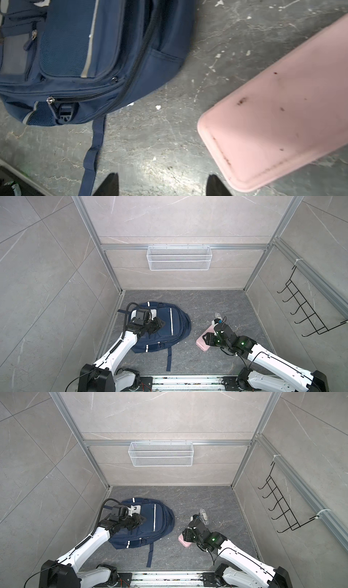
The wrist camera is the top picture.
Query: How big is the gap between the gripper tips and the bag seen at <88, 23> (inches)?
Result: It's 9.3 inches.
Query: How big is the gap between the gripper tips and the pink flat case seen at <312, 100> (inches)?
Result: It's 6.6 inches.
